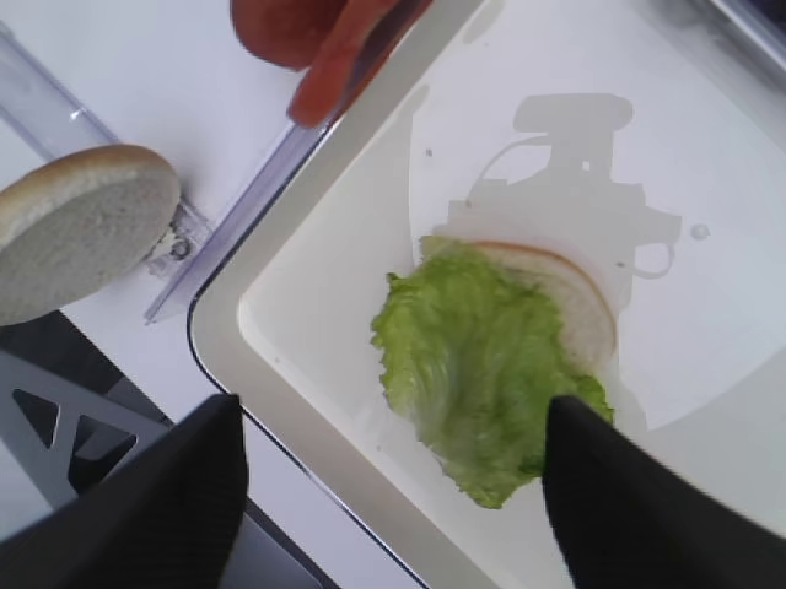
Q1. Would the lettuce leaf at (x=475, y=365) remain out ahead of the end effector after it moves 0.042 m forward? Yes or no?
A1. Yes

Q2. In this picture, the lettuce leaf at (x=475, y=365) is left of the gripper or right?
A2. right

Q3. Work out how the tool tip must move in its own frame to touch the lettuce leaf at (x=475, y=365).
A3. Right 0.030 m, down 0.035 m, forward 0.091 m

